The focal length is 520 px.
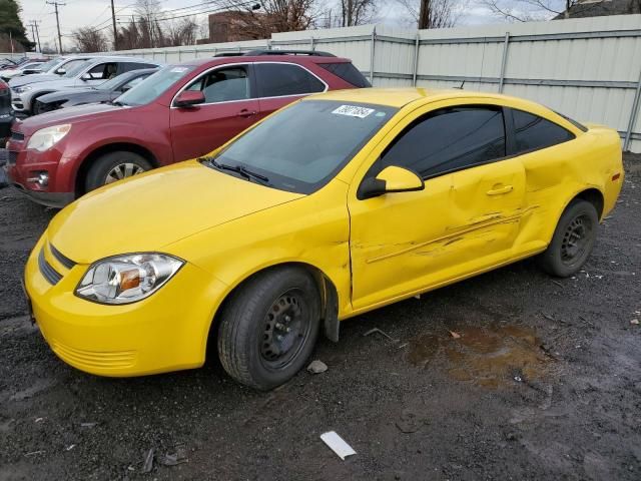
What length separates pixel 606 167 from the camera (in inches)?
179

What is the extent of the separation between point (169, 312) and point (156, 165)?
3.80 meters

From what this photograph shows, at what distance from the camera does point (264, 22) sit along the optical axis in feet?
103

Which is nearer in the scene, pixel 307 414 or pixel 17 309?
pixel 307 414

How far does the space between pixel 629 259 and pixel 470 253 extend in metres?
2.48

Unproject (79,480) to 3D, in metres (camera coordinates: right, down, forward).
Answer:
(-1.06, 1.05, 2.29)

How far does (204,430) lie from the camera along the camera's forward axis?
263 cm

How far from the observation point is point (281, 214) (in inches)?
111

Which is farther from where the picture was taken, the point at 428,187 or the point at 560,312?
the point at 560,312

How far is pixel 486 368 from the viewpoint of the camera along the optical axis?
324 cm

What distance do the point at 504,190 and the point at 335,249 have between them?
150 cm

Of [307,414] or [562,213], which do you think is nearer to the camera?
[307,414]

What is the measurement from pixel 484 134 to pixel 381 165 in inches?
41.2

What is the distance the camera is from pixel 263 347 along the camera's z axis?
288 centimetres

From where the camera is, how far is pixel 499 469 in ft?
7.91

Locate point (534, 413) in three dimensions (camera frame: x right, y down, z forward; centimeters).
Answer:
(116, 94, 282)

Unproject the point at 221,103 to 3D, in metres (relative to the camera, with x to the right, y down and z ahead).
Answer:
(-1.20, -1.66, 6.32)

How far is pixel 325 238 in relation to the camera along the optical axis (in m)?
2.90

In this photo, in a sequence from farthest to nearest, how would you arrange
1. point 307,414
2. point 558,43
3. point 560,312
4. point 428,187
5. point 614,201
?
point 558,43, point 614,201, point 560,312, point 428,187, point 307,414

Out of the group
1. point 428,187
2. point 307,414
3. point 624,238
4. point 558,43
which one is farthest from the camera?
point 558,43

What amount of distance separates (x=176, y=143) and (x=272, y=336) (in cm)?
376

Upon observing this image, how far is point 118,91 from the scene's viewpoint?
34.0ft

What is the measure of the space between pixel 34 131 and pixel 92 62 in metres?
9.33
